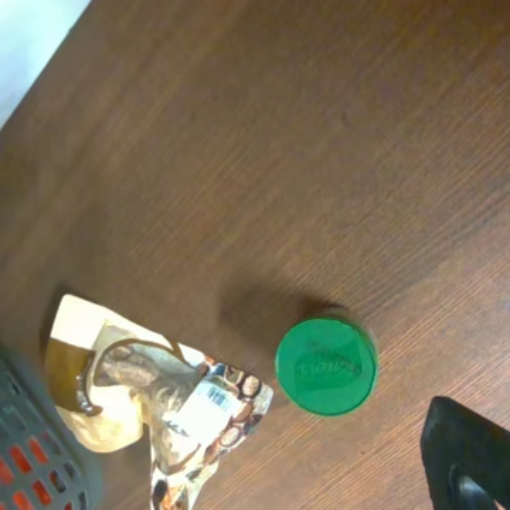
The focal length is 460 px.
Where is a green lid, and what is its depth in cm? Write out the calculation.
Position in the image: (326, 364)
Edge pixels: (275, 366), (377, 366)
Apparent size = 377 - 275 = 102 px
True size ≈ 6.6 cm
Distance = focal length * true size / apparent size = 460 * 6.6 / 102 = 29.8 cm
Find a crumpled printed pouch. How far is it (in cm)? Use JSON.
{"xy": [163, 397], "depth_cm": 39.6}
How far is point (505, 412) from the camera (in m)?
0.336
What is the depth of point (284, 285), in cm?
39.8
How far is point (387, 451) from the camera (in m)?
0.365
